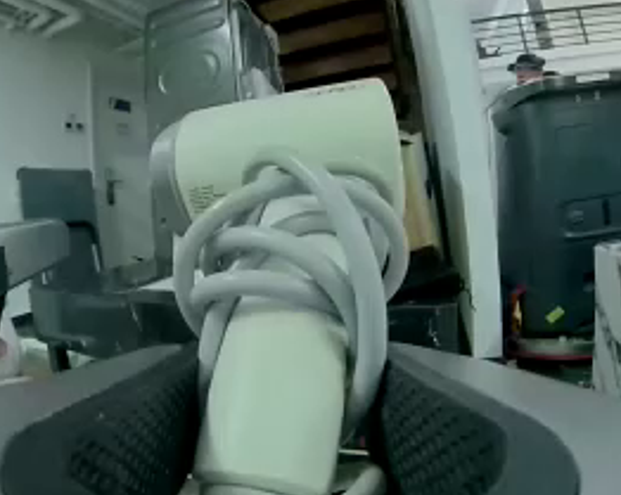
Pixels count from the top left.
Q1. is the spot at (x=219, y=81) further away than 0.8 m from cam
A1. Yes.

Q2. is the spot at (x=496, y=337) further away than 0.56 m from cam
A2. Yes.

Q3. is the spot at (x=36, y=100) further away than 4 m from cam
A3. No.

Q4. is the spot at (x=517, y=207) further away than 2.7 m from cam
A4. No.

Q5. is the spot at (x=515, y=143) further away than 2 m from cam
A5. No.

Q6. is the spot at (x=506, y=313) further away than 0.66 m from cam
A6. Yes.

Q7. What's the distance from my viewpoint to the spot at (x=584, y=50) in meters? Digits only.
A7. 4.14

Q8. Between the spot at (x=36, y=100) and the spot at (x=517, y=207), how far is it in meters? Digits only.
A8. 3.11

